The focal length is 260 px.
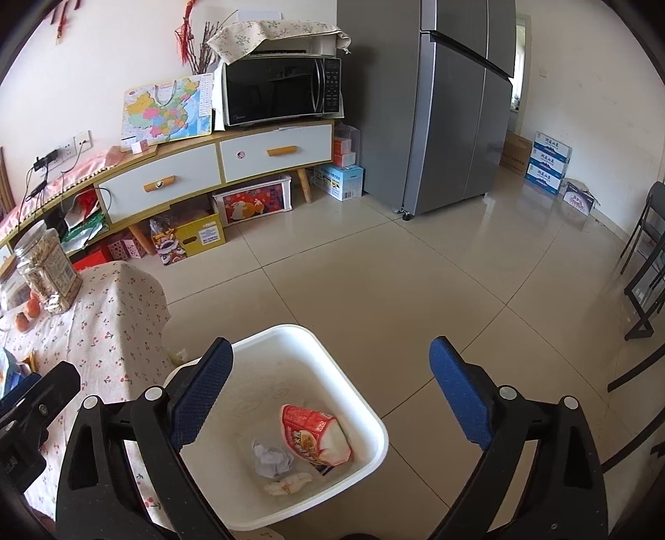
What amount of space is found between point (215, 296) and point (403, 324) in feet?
1.853

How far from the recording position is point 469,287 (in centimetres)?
78.5

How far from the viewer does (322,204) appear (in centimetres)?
118.6

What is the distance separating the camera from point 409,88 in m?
0.756

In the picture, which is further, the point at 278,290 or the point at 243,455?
the point at 278,290

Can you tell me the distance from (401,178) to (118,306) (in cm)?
105.3

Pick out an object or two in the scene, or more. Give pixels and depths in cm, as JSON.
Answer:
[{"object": "microwave", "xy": [283, 92], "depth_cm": 74.9}, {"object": "red-and-white snack wrapper", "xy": [316, 434], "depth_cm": 33.5}, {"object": "white trash bin", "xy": [376, 432], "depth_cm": 23.5}, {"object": "crumpled paper ball", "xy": [270, 459], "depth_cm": 36.4}, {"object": "beige tiled floor", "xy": [416, 291], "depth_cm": 77.1}]

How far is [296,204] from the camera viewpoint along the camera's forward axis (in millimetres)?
1179

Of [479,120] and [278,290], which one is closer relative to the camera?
[278,290]

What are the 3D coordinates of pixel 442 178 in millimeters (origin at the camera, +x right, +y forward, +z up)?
(481, 1006, 407)

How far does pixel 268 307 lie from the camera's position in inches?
28.19

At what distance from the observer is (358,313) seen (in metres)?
0.709

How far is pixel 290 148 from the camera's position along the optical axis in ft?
3.058

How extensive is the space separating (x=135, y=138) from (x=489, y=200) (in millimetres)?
1915

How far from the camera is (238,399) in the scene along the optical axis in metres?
0.366

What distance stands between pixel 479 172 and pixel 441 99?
1.981 ft

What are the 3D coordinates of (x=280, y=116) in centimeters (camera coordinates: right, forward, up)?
(-19.2, 80.4, 56.5)

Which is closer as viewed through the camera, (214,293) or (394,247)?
(214,293)
